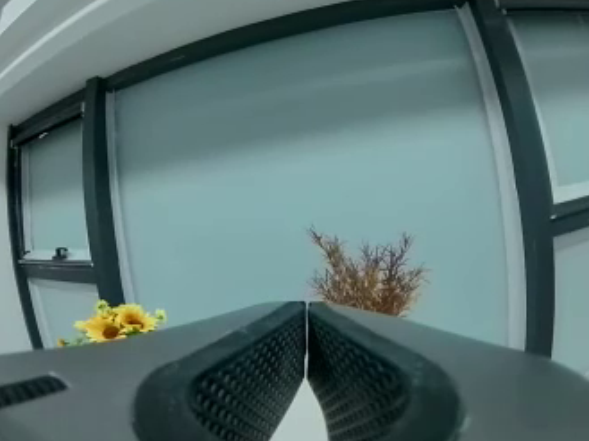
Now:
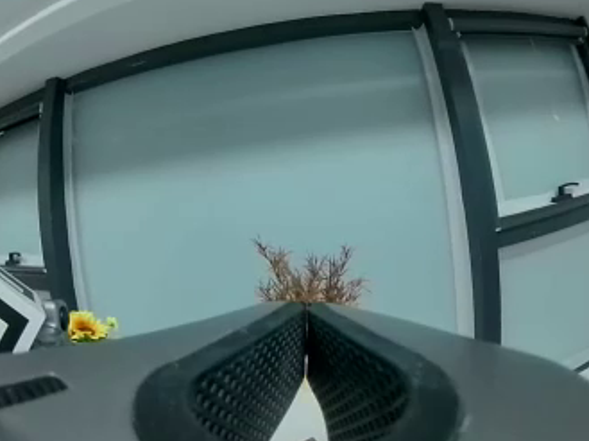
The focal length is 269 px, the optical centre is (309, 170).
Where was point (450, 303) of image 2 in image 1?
[502, 296]
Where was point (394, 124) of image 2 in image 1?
[443, 108]
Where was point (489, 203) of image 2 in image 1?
[543, 189]
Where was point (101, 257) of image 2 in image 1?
[148, 249]
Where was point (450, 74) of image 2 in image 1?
[498, 54]
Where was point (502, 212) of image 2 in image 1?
[556, 199]
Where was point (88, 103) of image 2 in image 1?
[130, 100]
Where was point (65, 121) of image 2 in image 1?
[108, 119]
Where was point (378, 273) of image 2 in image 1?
[438, 262]
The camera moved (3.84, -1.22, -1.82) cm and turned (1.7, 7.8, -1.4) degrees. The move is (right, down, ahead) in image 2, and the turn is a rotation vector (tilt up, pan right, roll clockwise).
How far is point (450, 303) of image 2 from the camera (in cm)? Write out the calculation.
In image 1: (502, 296)
Lens distortion: too large to triangulate
Depth ~ 88.2 cm
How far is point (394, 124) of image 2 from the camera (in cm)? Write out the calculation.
In image 1: (443, 108)
Lens distortion: too large to triangulate
Depth ~ 95.9 cm
